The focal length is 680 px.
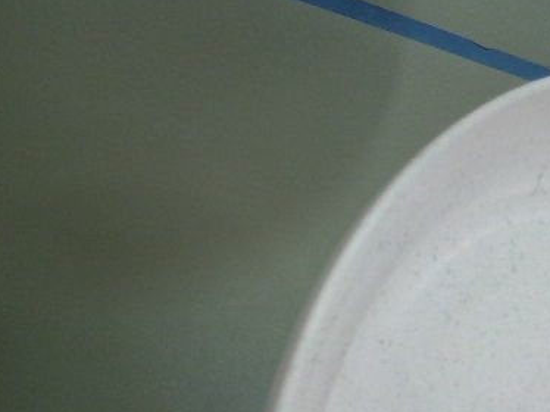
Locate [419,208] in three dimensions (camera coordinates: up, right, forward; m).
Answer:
(0.000, 0.037, 0.181)

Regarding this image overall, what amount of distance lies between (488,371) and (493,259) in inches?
1.23

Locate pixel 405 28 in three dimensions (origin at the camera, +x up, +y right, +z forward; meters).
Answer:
(0.092, 0.067, 0.360)

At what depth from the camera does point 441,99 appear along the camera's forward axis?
0.377 m

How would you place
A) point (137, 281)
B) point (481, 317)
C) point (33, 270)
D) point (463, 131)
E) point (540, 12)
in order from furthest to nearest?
point (540, 12), point (137, 281), point (33, 270), point (481, 317), point (463, 131)

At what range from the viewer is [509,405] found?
20.2 cm

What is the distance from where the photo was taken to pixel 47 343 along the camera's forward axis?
12.54 inches

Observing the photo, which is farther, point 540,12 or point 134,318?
point 540,12

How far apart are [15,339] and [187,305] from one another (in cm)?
8.4

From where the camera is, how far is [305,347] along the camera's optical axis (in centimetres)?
16.0

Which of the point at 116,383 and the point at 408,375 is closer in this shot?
the point at 408,375

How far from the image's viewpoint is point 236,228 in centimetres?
34.6

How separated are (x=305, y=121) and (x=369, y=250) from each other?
0.185m

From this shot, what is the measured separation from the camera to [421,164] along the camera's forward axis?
175 mm

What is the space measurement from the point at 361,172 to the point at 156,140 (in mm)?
112

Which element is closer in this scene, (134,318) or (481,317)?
(481,317)

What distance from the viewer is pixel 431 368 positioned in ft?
0.628

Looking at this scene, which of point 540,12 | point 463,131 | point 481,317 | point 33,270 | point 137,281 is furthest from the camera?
point 540,12

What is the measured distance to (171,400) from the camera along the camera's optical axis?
350 mm

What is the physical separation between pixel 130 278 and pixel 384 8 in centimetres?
18.7

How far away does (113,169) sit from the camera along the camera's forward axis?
1.032ft

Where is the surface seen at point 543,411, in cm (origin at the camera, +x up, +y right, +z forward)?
(-5.9, 7.6, 20.6)

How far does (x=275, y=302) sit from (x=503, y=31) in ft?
0.629
